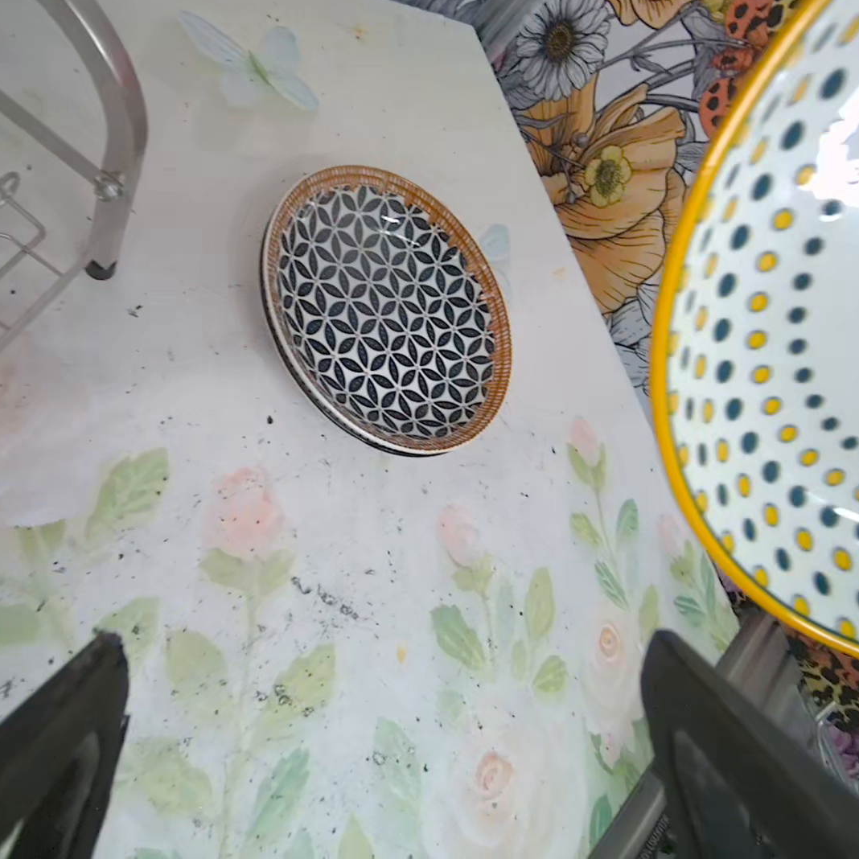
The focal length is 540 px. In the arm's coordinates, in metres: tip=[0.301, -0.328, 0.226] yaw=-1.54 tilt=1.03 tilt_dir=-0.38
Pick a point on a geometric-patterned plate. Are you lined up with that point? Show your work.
Geometric-patterned plate: at (388, 311)
Spot straight below the gripper: (144, 644)
Error right in the picture: about 0.134 m
Error up in the picture: about 0.209 m
Picture right, in the arm's axes = (cos(yaw), sin(yaw)) = (cos(-1.54), sin(-1.54)) = (0.031, -1.000)
Picture up, in the arm's axes = (-sin(yaw), cos(yaw)) = (1.000, 0.031)
Move = error right * picture right + error up * picture up = 0.134 * (0.031, -1.000) + 0.209 * (1.000, 0.031) = (0.213, -0.128) m
Goal = tip + move = (0.301, -0.328) + (0.213, -0.128) = (0.514, -0.456) m
Distance to move = sqrt(0.213^2 + (-0.128)^2) = 0.249 m
Lined up (within 0.02 m)? 0.249 >= 0.02, so no
